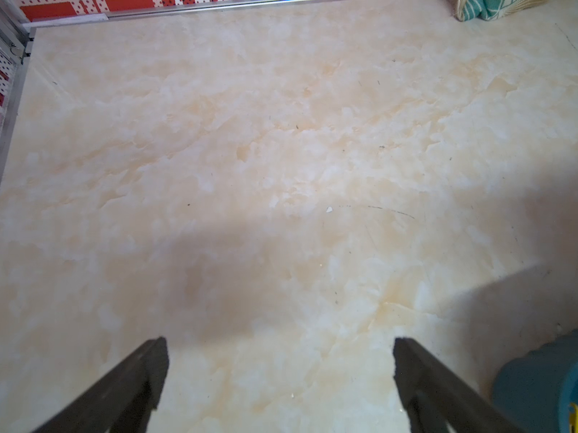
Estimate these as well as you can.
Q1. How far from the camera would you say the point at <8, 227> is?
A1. Somewhere near 213 millimetres.

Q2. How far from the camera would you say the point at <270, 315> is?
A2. Somewhere near 208 millimetres.

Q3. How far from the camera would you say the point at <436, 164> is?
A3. Somewhere near 279 millimetres.

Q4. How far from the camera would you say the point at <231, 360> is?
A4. Somewhere near 193 millimetres.

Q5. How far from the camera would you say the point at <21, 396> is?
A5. Somewhere near 172 millimetres.

